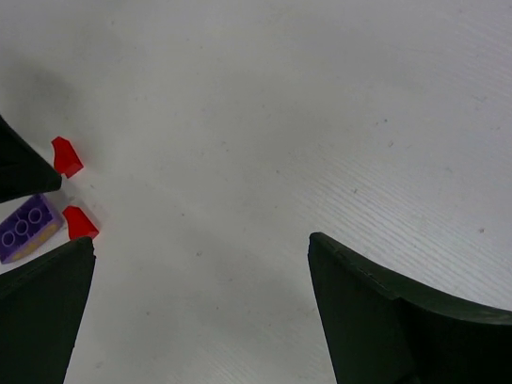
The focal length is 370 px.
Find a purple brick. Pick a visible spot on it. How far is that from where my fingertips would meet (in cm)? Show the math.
Where the fingertips would meet: pixel (200, 243), depth ≈ 14.9 cm
Purple brick: pixel (37, 220), depth ≈ 31.8 cm
Forward = object depth - fingertip depth = 31.8 - 14.9 = 16.9 cm
Right of the fingertips ≈ -14.6 cm
Down from the fingertips ≈ 0.3 cm
Total distance = √(forward² + right² + down²) = √(16.9² + (-14.6)² + 0.3²) = 22.3 cm
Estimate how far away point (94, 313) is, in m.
0.31
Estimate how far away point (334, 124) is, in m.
0.29
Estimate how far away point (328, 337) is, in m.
0.12
